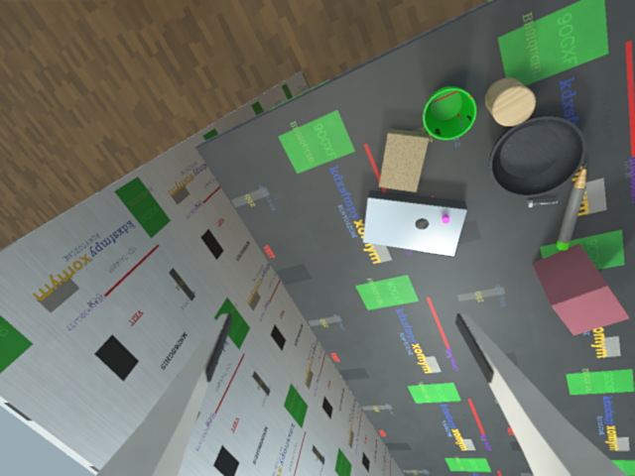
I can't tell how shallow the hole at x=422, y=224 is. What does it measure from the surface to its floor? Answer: 0.022m
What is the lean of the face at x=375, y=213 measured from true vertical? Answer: 90°
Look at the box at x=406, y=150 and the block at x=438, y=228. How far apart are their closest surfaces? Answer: 0.014m
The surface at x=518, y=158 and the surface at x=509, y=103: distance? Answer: 0.090m
